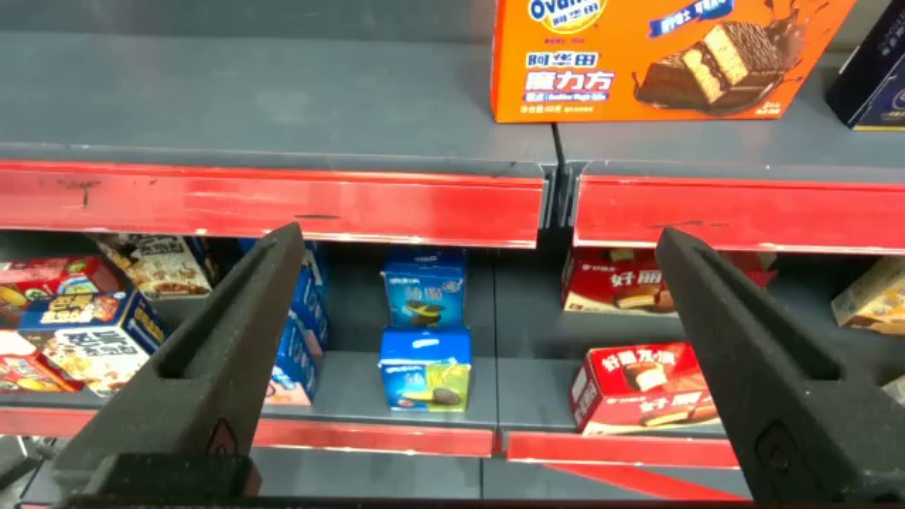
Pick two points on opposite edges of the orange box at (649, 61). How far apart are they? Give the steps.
Actual size ≈ 18.2 cm
Opposite edges: (492, 61), (816, 61)
Size in the image = 816 - 492 = 324 px
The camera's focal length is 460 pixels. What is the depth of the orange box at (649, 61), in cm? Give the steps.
Distance from the camera = focal length * actual size / size in the image = 460 * 18.2 / 324 = 25.8 cm
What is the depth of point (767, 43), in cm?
25.1
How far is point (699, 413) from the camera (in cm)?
54.4
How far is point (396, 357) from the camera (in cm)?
50.3
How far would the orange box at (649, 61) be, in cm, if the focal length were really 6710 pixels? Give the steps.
Distance from the camera = focal length * actual size / size in the image = 6710 * 18.2 / 324 = 376.9 cm
